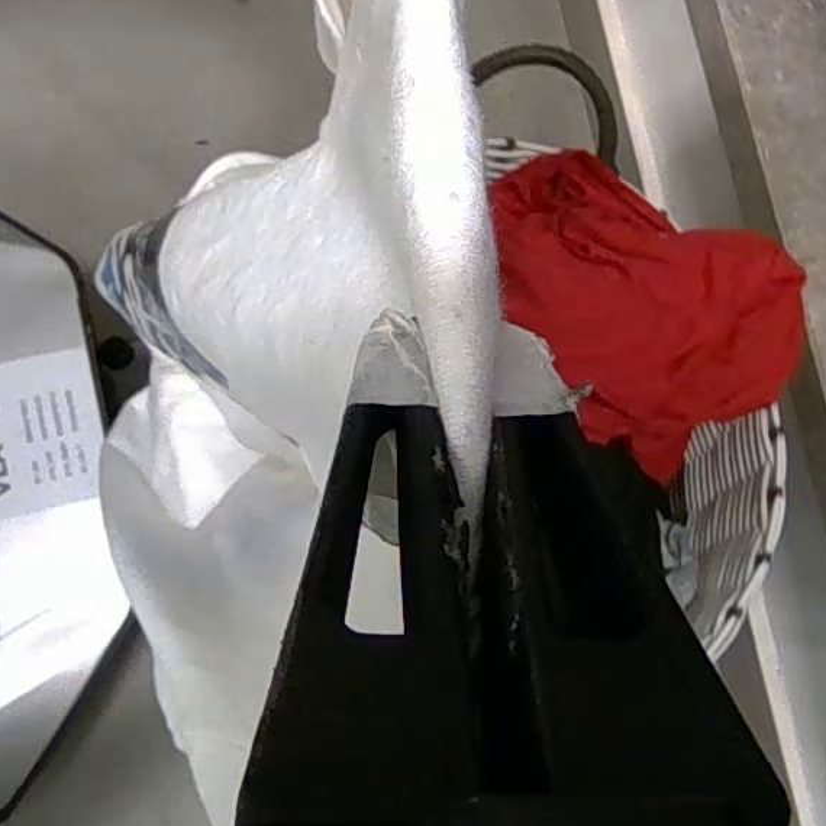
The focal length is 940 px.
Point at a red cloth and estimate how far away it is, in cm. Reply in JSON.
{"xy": [661, 305], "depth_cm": 54.8}
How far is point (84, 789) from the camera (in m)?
0.785
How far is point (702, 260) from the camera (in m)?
0.555
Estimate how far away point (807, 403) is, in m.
0.673
